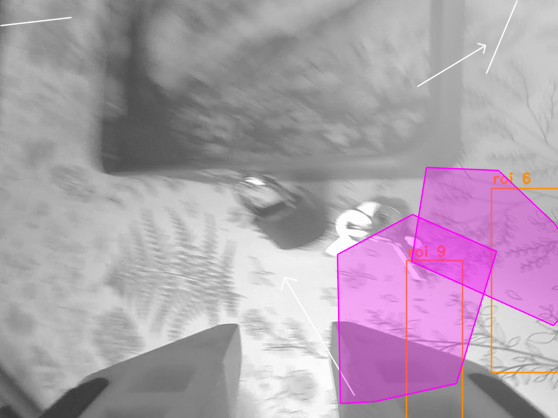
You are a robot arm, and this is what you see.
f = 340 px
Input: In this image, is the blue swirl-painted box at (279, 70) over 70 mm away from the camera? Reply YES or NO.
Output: YES
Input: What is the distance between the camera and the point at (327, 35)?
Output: ~107 mm
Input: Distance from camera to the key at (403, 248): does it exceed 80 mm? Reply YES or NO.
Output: YES
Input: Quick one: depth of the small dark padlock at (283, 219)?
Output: ~179 mm
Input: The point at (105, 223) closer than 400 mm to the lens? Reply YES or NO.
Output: YES
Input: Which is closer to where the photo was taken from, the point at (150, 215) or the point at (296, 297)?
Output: the point at (296, 297)
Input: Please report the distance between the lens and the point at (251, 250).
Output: ~215 mm
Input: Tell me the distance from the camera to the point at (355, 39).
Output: ~102 mm
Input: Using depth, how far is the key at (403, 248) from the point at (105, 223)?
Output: ~265 mm
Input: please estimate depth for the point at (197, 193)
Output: ~245 mm
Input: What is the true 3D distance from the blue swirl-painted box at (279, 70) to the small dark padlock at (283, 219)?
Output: ~81 mm
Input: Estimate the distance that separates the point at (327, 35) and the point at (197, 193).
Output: ~162 mm
